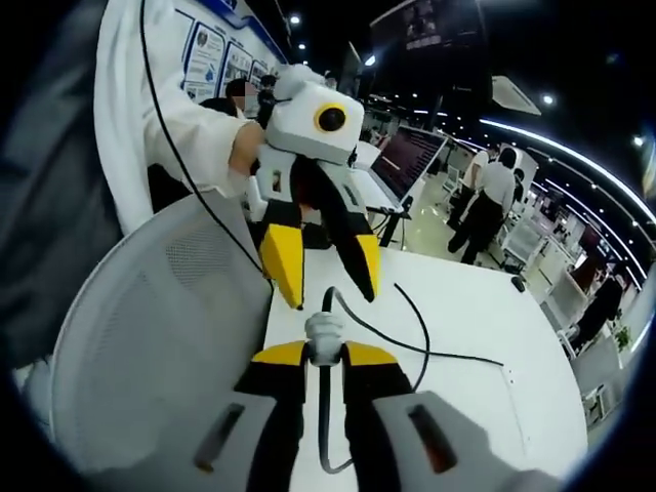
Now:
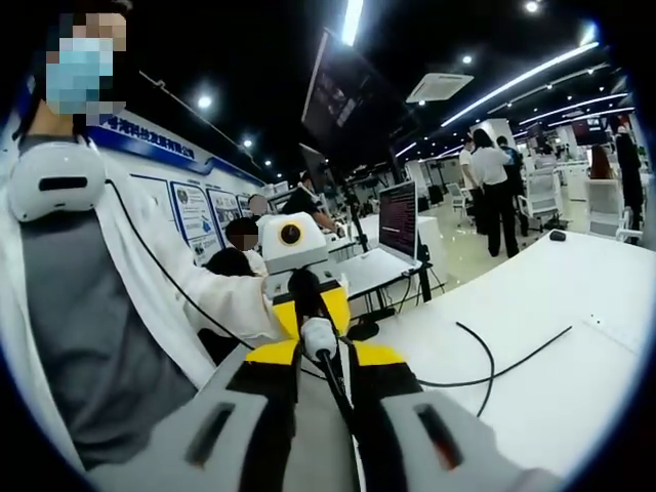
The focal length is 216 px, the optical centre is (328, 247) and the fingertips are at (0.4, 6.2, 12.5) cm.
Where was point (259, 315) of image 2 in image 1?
[218, 163]
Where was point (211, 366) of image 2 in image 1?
[151, 209]
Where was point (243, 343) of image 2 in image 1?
[196, 194]
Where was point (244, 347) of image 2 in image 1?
[196, 201]
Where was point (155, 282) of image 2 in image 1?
[127, 87]
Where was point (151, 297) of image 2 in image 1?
[115, 102]
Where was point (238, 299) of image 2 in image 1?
[204, 138]
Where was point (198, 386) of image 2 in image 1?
[125, 231]
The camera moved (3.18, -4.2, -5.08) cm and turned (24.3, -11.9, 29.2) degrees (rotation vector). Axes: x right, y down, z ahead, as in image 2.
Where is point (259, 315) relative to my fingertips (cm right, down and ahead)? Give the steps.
Match in image 1: (218, 163)
Lens distortion: too large to triangulate
Depth by eye ≈ 33.1 cm
Right of the camera ≈ -11.3 cm
Down from the camera ≈ 11.2 cm
From the fingertips = (right, down, depth) - fingertips = (-11.3, 11.2, 33.1) - (0.4, 6.2, 12.5) = (-11.7, 5.0, 20.6) cm
Between the fingers? no
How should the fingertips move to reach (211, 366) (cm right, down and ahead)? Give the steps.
Match in image 1: (151, 209)
Lens distortion: too large to triangulate
Depth by eye ≈ 25.0 cm
Right of the camera ≈ -17.3 cm
Down from the camera ≈ 17.7 cm
From the fingertips = (right, down, depth) - fingertips = (-17.3, 17.7, 25.0) - (0.4, 6.2, 12.5) = (-17.7, 11.5, 12.5) cm
Between the fingers? no
